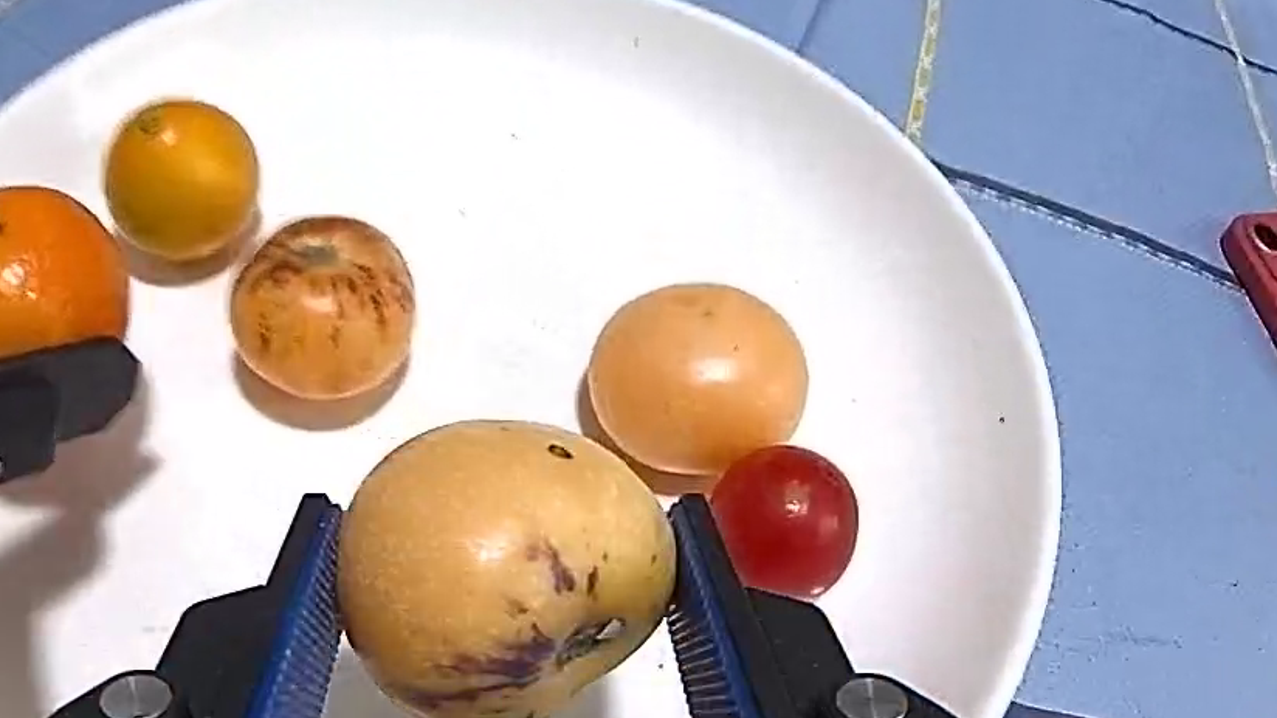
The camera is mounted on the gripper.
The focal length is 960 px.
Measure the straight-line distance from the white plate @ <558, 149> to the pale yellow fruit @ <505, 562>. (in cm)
It's about 17 centimeters.

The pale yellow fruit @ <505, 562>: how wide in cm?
Roughly 4 centimeters.

